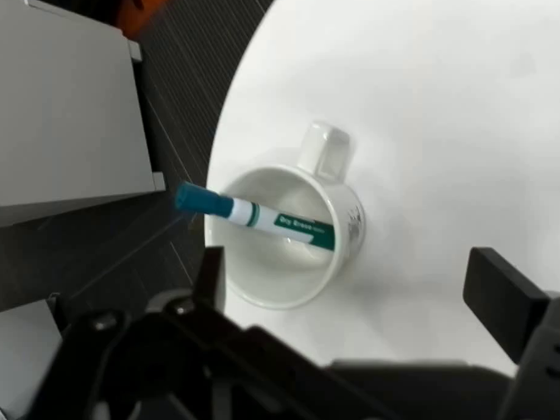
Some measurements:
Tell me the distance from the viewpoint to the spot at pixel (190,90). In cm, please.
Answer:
Approximately 119.1 cm.
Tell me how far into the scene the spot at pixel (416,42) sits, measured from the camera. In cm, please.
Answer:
Approximately 31.7 cm.
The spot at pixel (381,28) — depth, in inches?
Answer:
Approximately 12.8 in.
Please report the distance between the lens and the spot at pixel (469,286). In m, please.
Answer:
Approximately 0.160 m.
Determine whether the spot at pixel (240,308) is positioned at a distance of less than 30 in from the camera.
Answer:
Yes.
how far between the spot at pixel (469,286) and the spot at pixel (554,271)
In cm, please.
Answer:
Approximately 17.4 cm.
